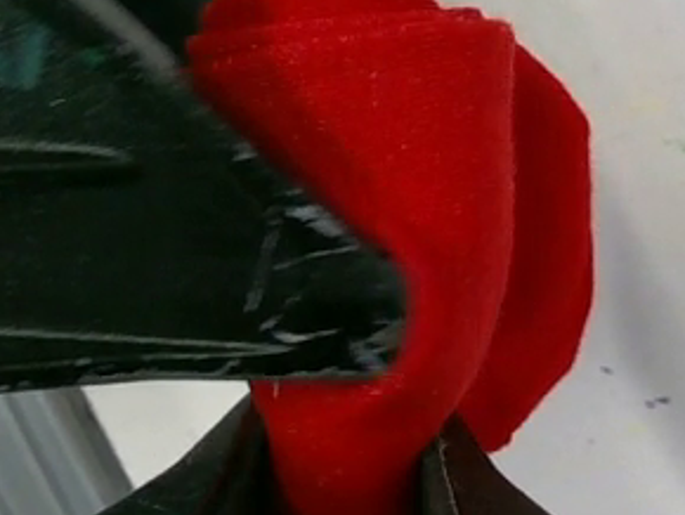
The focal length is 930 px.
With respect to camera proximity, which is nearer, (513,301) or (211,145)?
(211,145)

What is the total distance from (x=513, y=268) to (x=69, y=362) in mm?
62

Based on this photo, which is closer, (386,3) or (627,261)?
(386,3)

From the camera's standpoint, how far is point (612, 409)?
0.255 meters

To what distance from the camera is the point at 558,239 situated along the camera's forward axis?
134 millimetres

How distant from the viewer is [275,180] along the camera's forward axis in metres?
0.102

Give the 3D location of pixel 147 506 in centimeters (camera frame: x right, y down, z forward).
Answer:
(-2.0, 2.6, 9.6)

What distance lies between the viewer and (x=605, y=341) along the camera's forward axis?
25.2cm

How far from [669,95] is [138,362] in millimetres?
173

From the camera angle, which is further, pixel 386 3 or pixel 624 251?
pixel 624 251

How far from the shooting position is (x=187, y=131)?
0.326ft

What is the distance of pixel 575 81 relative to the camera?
0.241 meters

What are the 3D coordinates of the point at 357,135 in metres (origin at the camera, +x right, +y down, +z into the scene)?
(0.002, -0.014, 0.106)

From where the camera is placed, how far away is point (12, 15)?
0.096m

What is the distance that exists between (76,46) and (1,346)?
0.035m

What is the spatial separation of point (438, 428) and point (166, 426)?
216 millimetres

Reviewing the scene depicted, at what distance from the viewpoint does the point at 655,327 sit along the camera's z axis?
24.6 centimetres

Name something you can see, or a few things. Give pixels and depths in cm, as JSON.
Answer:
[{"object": "red sock", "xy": [414, 183], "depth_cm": 10.7}]
